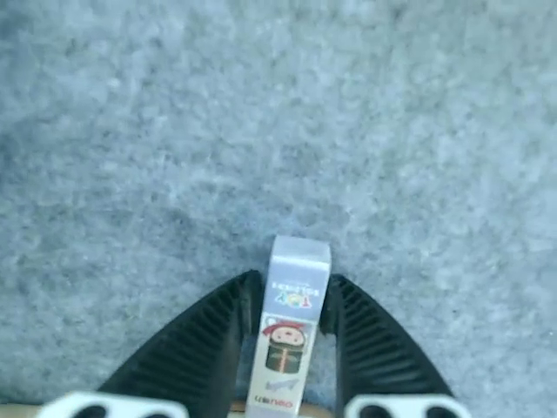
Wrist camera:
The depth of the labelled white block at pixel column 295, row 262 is 9.8 cm.
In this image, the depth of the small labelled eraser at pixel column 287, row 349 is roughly 10.7 cm.
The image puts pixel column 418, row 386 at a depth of 8.1 cm.
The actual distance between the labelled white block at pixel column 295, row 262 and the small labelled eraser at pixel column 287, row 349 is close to 2.7 cm.
